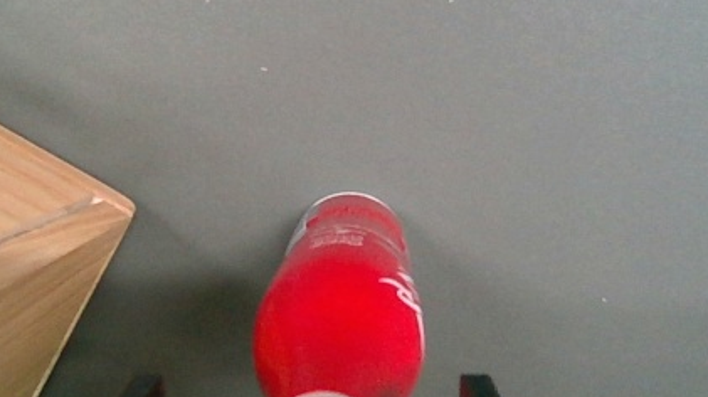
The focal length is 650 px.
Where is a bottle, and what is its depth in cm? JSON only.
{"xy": [338, 327], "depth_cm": 17.4}
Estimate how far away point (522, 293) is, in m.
0.307
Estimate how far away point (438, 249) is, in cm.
30.4
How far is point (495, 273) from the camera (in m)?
0.305
